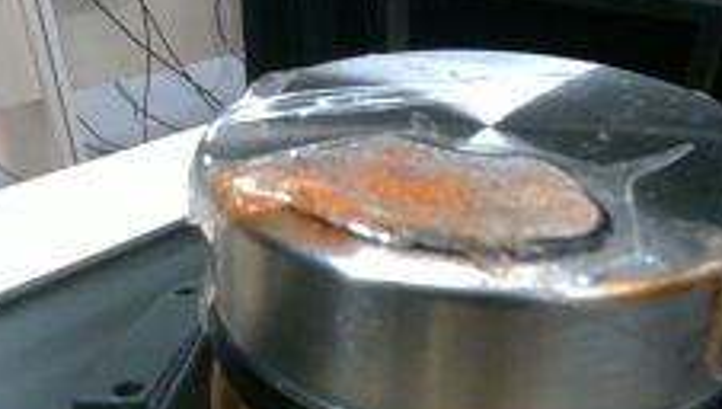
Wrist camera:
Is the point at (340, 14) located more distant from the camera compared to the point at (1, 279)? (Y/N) Y
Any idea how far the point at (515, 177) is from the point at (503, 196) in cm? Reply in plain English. It's about 0.5 centimetres.
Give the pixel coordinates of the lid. (493, 225)
